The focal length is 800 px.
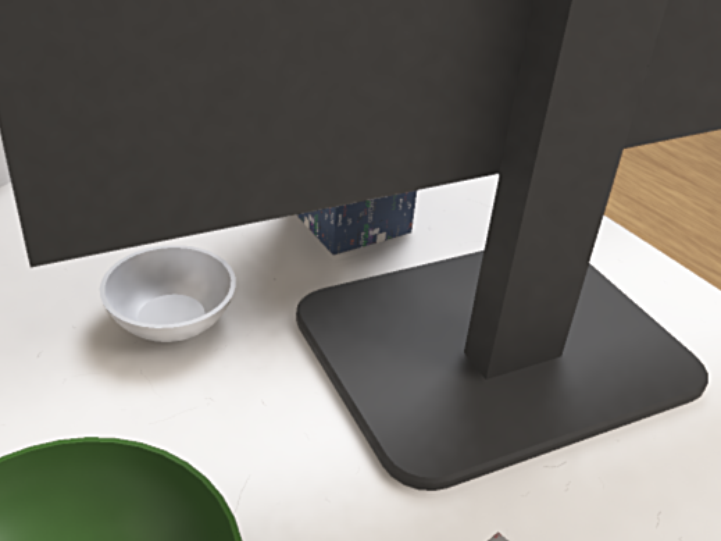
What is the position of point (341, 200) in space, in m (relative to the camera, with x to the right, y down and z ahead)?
(-0.009, -0.033, 0.383)

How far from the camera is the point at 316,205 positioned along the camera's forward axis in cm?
37.8

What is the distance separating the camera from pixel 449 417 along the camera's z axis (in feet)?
1.471

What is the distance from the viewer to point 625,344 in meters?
0.510

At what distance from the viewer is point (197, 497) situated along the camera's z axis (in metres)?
0.369

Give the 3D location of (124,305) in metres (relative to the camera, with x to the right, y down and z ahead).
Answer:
(-0.151, 0.022, 0.504)

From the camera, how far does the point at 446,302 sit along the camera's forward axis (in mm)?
530

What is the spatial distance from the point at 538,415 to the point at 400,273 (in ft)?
0.476

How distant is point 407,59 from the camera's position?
0.353 meters

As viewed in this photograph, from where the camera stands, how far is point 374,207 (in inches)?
22.62

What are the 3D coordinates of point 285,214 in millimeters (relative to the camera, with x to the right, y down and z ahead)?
(-35, -26, 373)

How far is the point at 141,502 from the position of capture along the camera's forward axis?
38.1 cm

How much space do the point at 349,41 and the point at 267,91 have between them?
0.041 meters

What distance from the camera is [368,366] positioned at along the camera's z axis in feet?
1.564

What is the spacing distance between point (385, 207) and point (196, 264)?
0.472 ft
